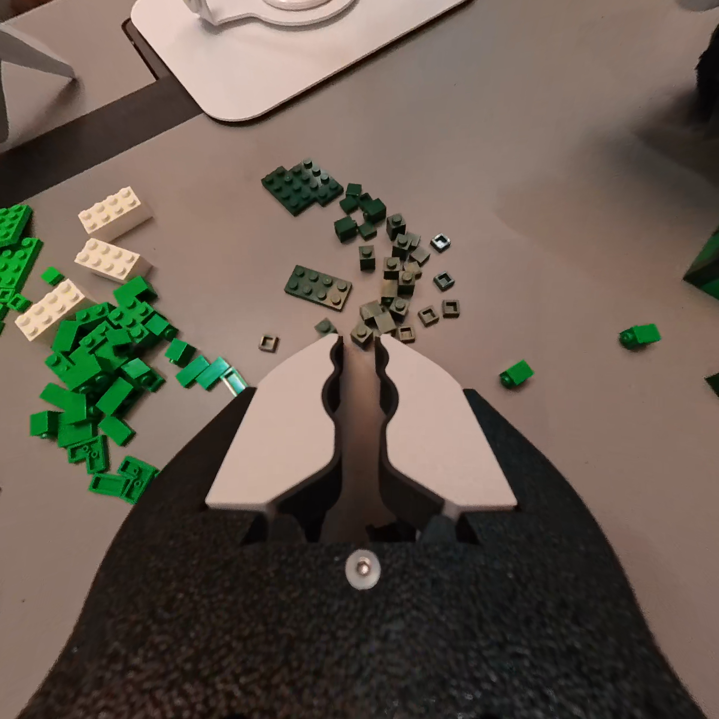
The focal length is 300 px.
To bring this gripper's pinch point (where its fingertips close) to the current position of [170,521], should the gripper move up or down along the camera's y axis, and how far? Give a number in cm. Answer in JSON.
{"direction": "down", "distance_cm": 4.1}

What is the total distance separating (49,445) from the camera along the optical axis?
0.467 ft

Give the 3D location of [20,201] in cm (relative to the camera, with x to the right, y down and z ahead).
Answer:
(-20.8, -9.7, 18.5)

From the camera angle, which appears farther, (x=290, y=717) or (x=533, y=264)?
(x=533, y=264)

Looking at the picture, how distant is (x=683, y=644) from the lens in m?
0.11

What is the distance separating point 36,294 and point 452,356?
22.6cm

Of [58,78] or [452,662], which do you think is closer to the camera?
[452,662]

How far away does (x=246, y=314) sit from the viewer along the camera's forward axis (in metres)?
0.16

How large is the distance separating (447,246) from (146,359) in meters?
0.17

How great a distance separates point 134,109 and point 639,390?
33.9 cm

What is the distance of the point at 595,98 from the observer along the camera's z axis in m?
0.18

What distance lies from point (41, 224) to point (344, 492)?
0.766ft

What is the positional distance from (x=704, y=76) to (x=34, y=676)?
0.42 meters

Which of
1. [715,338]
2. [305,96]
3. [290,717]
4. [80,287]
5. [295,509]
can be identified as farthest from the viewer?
[305,96]

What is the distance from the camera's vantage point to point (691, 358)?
138 millimetres

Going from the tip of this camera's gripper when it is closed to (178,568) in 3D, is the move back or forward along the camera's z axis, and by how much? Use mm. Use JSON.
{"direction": "back", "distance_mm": 91}

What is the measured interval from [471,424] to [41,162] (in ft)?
0.97

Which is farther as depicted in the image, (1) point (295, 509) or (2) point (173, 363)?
(2) point (173, 363)

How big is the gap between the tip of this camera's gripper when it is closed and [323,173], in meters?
0.10

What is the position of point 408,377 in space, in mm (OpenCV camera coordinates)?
(16, 6, 101)

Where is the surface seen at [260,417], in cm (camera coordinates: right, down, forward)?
(-2.8, 1.6, 8.4)

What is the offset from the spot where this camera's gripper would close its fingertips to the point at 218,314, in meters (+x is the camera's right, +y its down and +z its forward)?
(-0.074, -0.014, 0.013)

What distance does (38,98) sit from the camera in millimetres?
211

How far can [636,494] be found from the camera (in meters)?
0.12

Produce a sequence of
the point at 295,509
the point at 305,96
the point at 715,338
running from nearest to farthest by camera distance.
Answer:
the point at 295,509
the point at 715,338
the point at 305,96

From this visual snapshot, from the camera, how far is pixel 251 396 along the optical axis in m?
0.09

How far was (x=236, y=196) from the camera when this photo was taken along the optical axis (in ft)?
0.59
